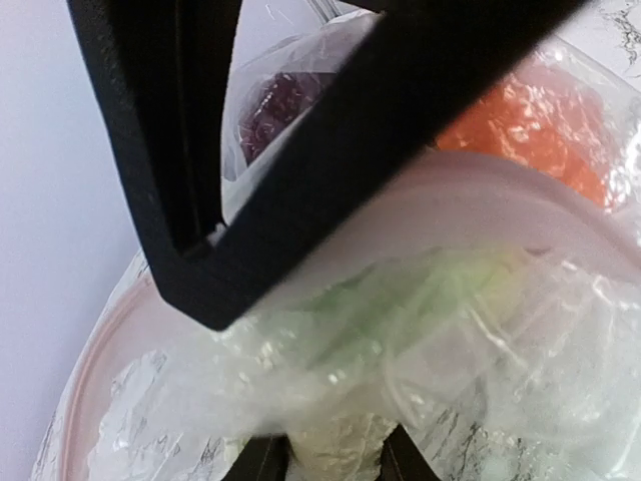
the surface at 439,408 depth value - 12.2 centimetres
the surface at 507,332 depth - 12.3 centimetres
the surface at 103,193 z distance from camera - 39.0 centimetres
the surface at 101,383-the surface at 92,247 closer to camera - The surface at 101,383
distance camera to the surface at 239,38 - 47.4 centimetres
